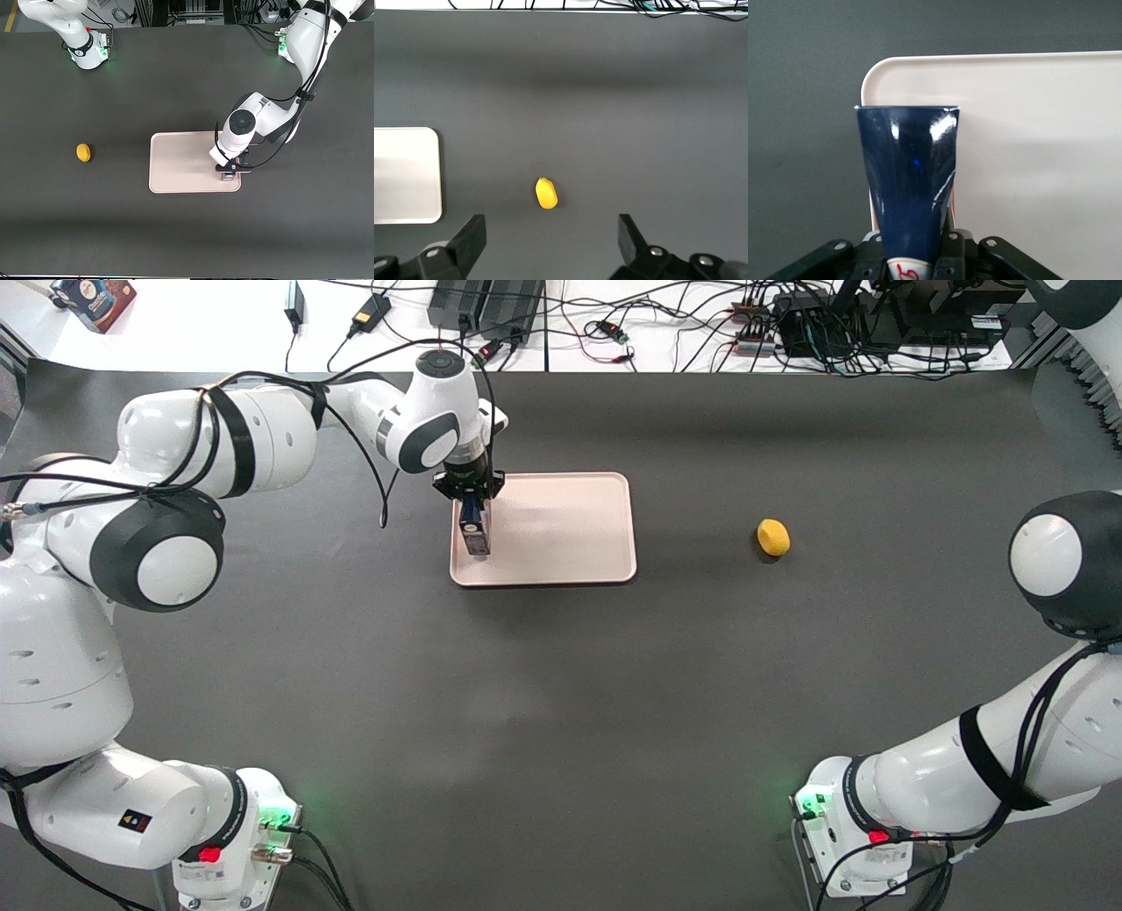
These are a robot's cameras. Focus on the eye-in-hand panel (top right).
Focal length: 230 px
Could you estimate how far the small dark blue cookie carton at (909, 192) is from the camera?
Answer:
87 mm
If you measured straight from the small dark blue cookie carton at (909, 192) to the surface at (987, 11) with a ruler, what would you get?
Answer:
176 mm
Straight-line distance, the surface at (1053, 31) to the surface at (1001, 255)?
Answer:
191 mm
